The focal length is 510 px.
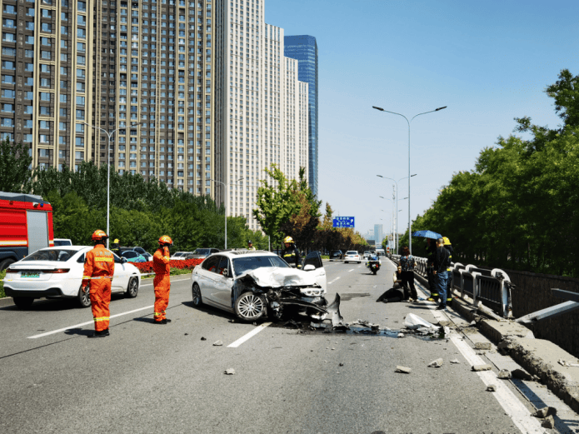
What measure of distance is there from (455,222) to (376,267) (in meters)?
7.94

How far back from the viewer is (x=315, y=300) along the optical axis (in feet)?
34.6

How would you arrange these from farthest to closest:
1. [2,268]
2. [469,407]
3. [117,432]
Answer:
[2,268], [469,407], [117,432]

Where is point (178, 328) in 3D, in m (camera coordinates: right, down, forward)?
(-2.14, 2.16, 9.96)

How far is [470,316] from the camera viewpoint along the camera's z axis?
38.2 feet

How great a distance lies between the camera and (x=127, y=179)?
75083 mm

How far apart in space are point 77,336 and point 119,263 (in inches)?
252

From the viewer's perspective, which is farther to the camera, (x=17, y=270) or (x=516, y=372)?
(x=17, y=270)

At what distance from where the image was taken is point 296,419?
15.0 ft

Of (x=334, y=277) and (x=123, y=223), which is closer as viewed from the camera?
(x=334, y=277)

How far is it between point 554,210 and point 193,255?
2712cm

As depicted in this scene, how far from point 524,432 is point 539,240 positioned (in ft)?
52.3

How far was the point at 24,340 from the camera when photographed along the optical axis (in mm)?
8513

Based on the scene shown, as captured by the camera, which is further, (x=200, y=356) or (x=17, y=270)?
(x=17, y=270)

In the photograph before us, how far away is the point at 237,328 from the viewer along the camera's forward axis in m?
9.98

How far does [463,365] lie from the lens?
6886mm

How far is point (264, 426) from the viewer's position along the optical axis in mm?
4368

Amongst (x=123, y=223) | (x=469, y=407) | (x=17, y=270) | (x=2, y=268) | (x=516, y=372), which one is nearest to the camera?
(x=469, y=407)

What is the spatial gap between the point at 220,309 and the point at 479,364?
7056 millimetres

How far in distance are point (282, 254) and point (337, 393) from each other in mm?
9585

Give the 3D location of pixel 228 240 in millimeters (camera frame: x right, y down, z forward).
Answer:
(-8864, 3410, 74992)

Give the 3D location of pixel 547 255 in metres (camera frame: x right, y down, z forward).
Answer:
(8.65, 1.28, 17.01)

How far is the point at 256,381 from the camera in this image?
5938 millimetres
